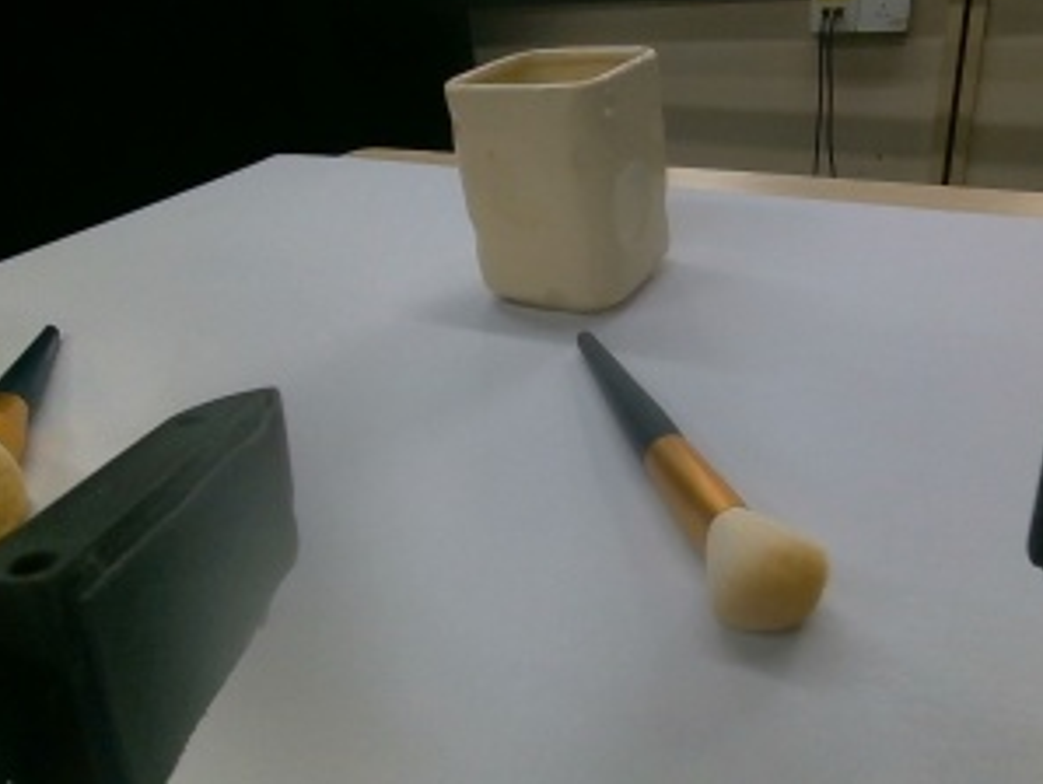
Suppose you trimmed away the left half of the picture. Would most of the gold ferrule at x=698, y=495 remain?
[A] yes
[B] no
A
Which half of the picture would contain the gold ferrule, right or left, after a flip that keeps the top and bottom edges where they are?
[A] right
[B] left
B
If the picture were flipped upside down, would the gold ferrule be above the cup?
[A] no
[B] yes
B
